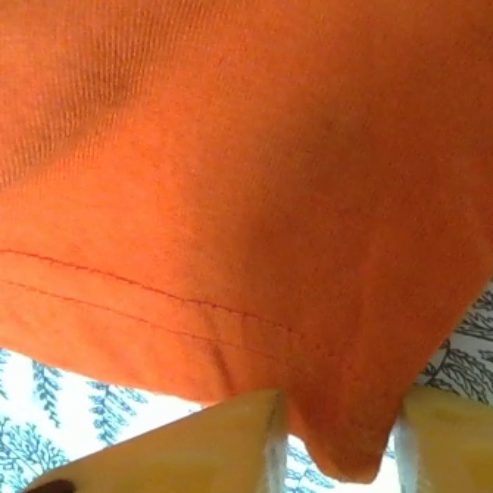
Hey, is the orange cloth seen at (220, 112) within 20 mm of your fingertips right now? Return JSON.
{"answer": false}
